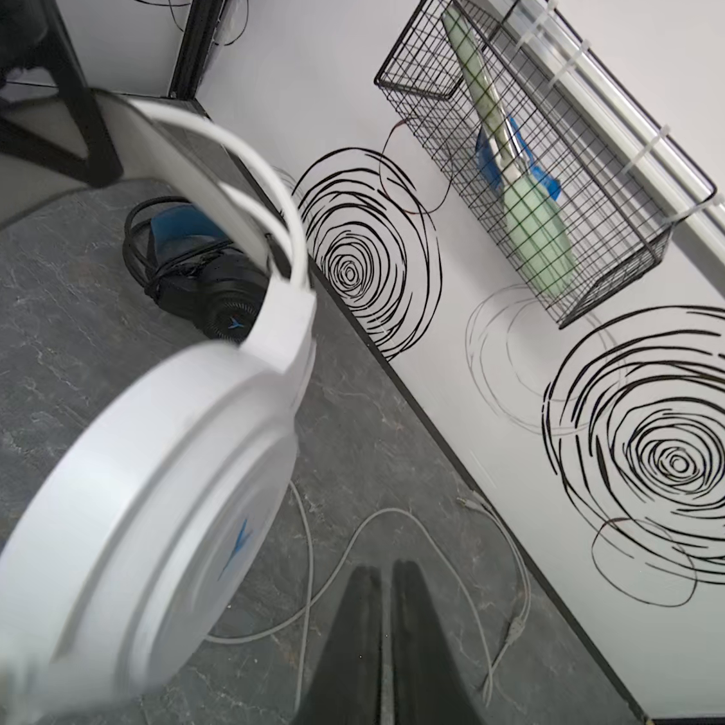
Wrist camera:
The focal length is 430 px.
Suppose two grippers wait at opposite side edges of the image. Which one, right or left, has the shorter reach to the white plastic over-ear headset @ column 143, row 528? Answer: left
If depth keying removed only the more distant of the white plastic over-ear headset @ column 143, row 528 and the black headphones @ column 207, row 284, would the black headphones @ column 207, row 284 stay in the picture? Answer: no
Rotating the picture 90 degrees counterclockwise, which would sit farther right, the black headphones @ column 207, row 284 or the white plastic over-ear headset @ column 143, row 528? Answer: the white plastic over-ear headset
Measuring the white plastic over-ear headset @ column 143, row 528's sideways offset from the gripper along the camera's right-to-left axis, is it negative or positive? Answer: positive
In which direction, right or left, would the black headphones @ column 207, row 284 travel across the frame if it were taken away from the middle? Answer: left
